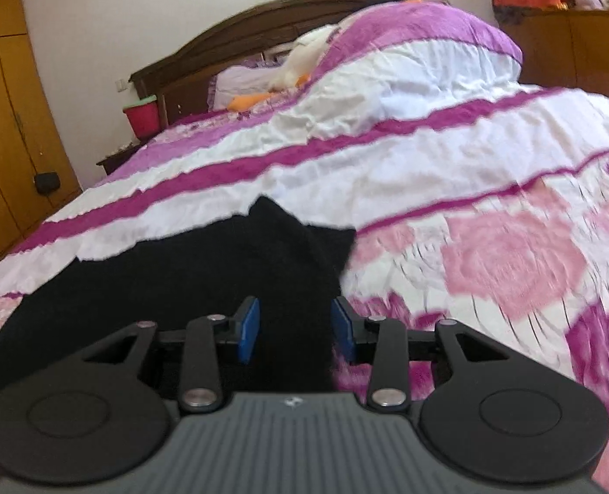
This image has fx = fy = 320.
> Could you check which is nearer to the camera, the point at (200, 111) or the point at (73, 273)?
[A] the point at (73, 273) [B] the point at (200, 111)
[A] the point at (73, 273)
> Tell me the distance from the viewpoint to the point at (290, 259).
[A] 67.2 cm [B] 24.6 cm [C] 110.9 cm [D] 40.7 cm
[B] 24.6 cm
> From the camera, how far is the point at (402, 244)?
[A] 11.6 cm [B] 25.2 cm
[B] 25.2 cm
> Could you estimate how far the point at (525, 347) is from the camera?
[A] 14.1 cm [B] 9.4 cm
[A] 14.1 cm
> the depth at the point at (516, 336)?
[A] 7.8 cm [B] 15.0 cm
[B] 15.0 cm
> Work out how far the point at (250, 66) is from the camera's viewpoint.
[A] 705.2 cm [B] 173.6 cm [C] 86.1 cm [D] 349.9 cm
[B] 173.6 cm
